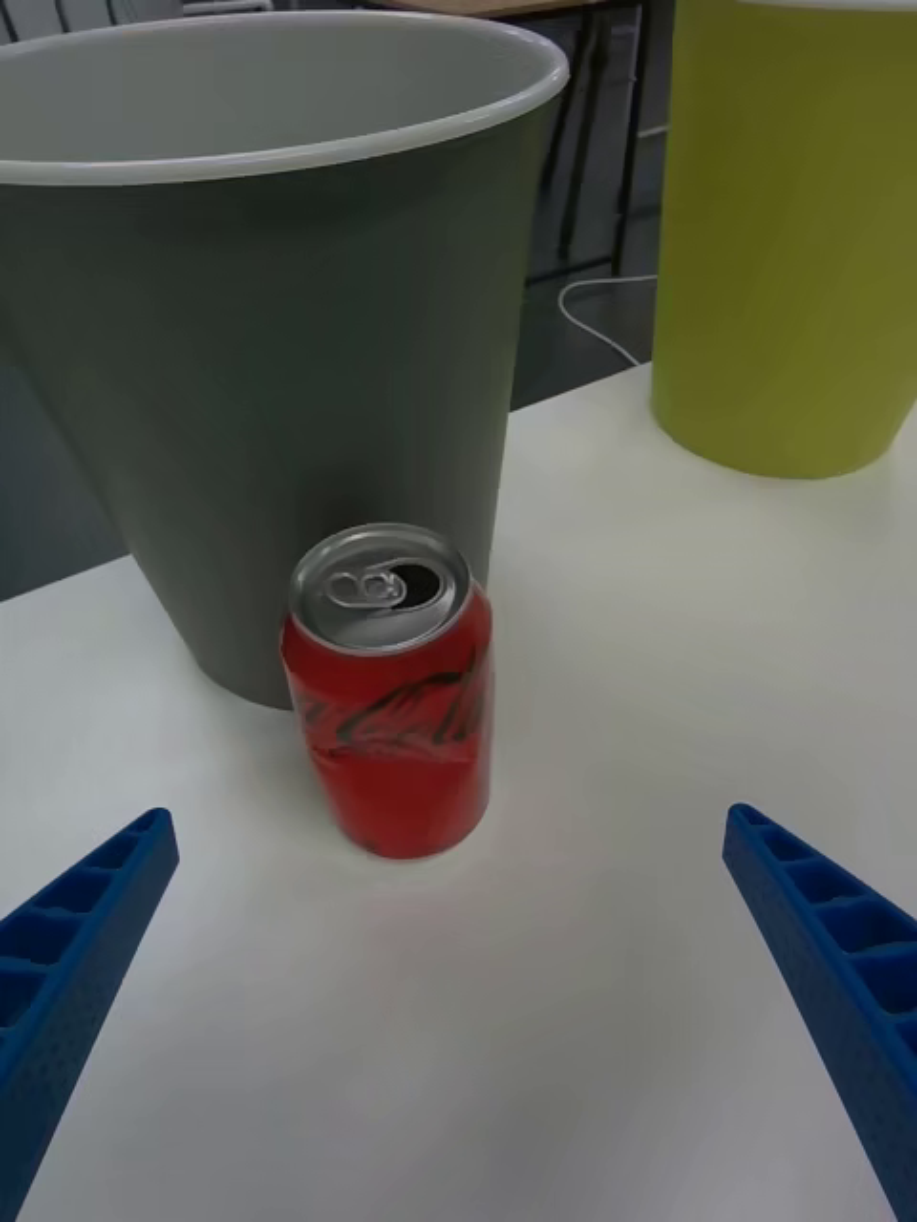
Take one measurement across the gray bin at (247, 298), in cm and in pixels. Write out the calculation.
Physical size ≈ 28.1 cm
Opposite edges: (282, 14), (282, 703)
Size in the image = 703 - 14 = 689 px
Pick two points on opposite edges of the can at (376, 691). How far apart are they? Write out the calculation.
Physical size ≈ 6.2 cm
Opposite edges: (291, 691), (491, 691)
Size in the image = 491 - 291 = 200 px
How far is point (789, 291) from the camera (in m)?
0.37
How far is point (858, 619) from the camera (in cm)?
37.3
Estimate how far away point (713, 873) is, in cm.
28.5
